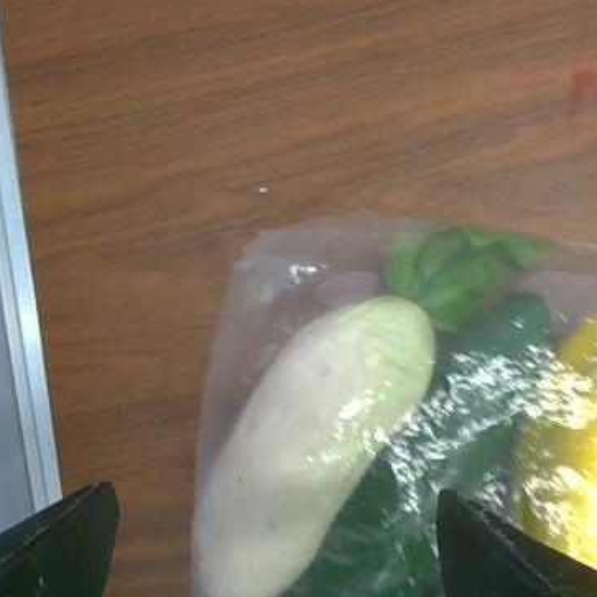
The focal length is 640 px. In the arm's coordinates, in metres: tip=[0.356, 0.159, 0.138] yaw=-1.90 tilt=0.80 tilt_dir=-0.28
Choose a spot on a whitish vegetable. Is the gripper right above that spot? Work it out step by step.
Whitish vegetable: at (344, 382)
Spot straight below the gripper: (292, 458)
Offset right in the picture ~ 0.018 m
Offset up in the picture ~ 0.026 m
Picture right, in the arm's axes = (cos(yaw), sin(yaw)) = (cos(-1.90), sin(-1.90)) = (-0.323, -0.946)
Picture up, in the arm's axes = (-sin(yaw), cos(yaw)) = (0.946, -0.323)
Move = offset right * picture right + offset up * picture up = 0.018 * (-0.323, -0.946) + 0.026 * (0.946, -0.323) = (0.019, -0.025) m
Goal = tip + move = (0.356, 0.159) + (0.019, -0.025) = (0.375, 0.134) m
Length of the move = sqrt(0.019**2 + (-0.025)**2) = 0.031 m
Lined up (within 0.02 m)? 0.031 >= 0.02, so no
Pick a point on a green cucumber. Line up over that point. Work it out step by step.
Green cucumber: at (374, 563)
Spot straight below the gripper: (292, 458)
Offset right in the picture ~ 0.028 m
Offset up in the picture ~ -0.036 m
Picture right, in the arm's axes = (cos(yaw), sin(yaw)) = (cos(-1.90), sin(-1.90)) = (-0.323, -0.946)
Picture up, in the arm's axes = (-sin(yaw), cos(yaw)) = (0.946, -0.323)
Move = offset right * picture right + offset up * picture up = 0.028 * (-0.323, -0.946) + (-0.036) * (0.946, -0.323) = (-0.043, -0.015) m
Goal = tip + move = (0.356, 0.159) + (-0.043, -0.015) = (0.313, 0.144) m
Length of the move = sqrt((-0.043)**2 + (-0.015)**2) = 0.046 m
Already lined up (within 0.02 m)? 0.046 >= 0.02, so no
